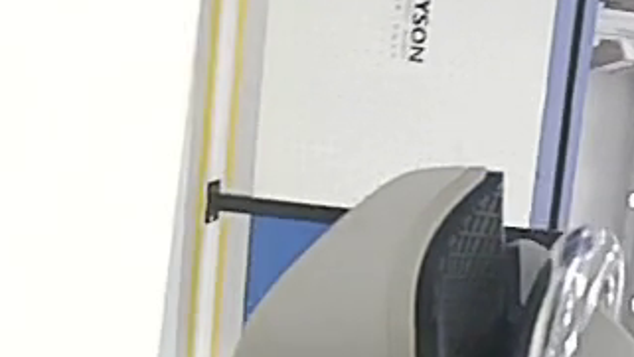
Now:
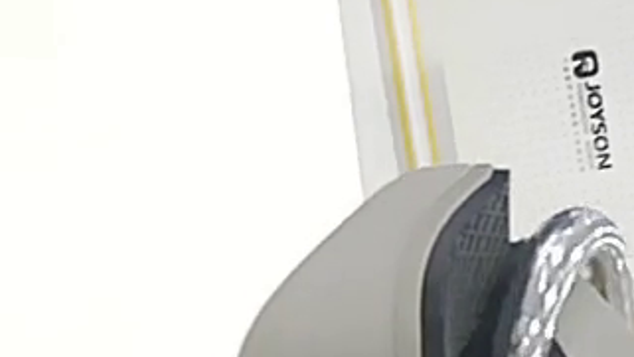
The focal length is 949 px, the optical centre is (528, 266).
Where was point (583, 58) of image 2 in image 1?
out of view
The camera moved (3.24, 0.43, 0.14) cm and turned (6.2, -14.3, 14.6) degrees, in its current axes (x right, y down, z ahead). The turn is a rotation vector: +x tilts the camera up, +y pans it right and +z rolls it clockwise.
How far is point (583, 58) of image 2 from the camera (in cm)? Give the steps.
Same point in image 1: out of view, so can't triangulate
Depth ≈ 301.0 cm
